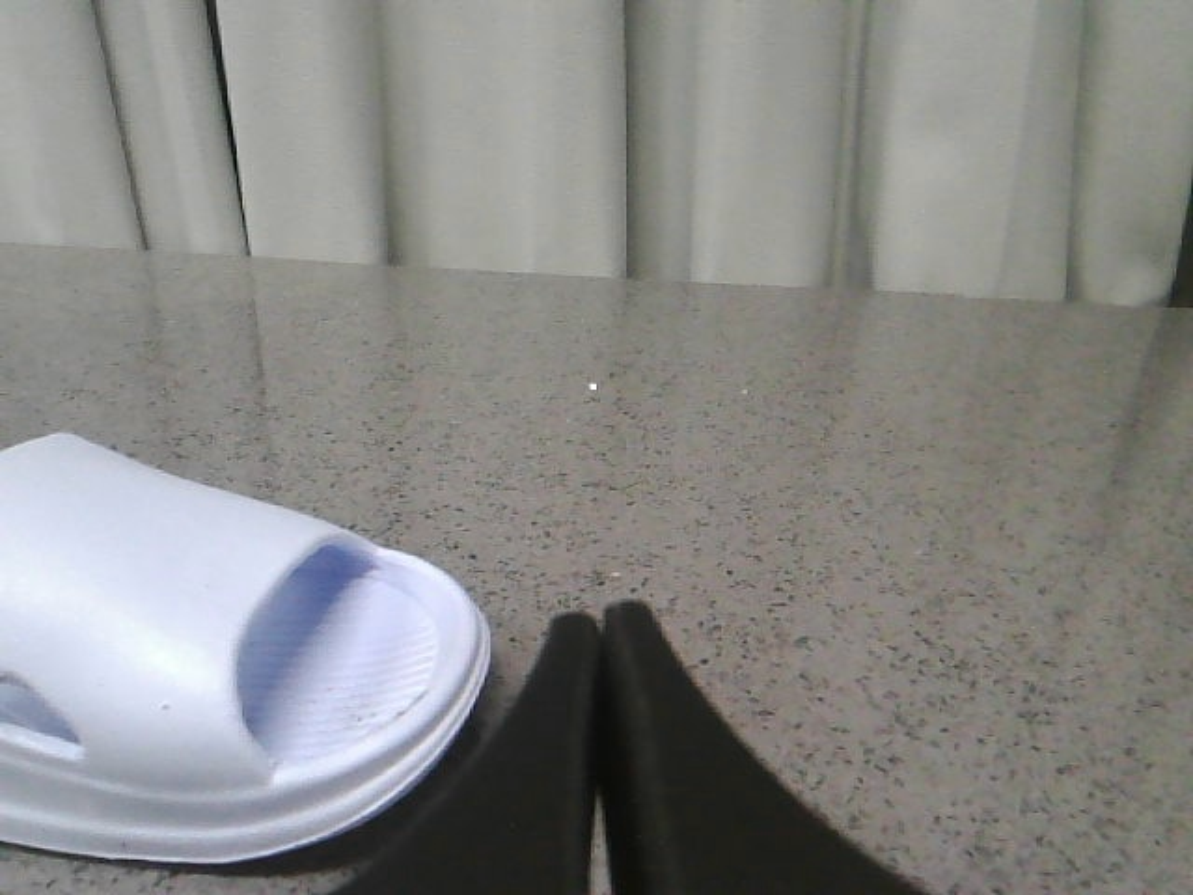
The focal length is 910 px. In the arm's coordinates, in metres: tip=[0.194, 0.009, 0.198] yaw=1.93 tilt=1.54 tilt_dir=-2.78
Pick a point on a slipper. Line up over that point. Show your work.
Slipper: pixel (233, 675)
Going straight down, the gripper lands: below the picture
Offset right in the picture ≈ -0.074 m
Offset up in the picture ≈ 0.058 m
Picture right, in the arm's axes = (cos(yaw), sin(yaw)) = (cos(1.93), sin(1.93)) = (-0.352, 0.936)
Picture up, in the arm's axes = (-sin(yaw), cos(yaw)) = (-0.936, -0.352)
Move = offset right * picture right + offset up * picture up = -0.074 * (-0.352, 0.936) + 0.058 * (-0.936, -0.352) = (-0.028, -0.090) m
New position = tip + move = (0.194, 0.009) + (-0.028, -0.090) = (0.166, -0.081) m
Distance to move = sqrt((-0.028)^2 + (-0.090)^2) = 0.094 m
Already lined up (within 0.02 m)? 0.094 >= 0.02, so no
